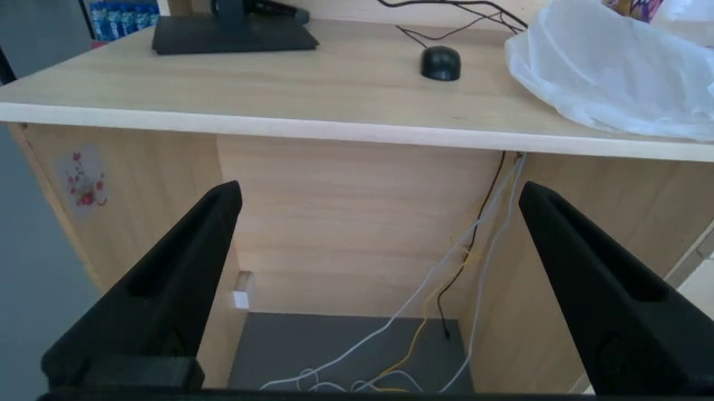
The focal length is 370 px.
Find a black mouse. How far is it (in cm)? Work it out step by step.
Location: (440, 57)
Endpoints: (421, 63), (460, 63)
Apparent span = 460 - 421 = 39 px
Actual span ≈ 5.1 cm
Depth = focal length · actual span / apparent span = 370 · 5.1 / 39 = 48.4 cm
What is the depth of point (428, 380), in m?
1.156
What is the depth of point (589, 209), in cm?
66.4
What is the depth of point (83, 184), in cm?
47.0
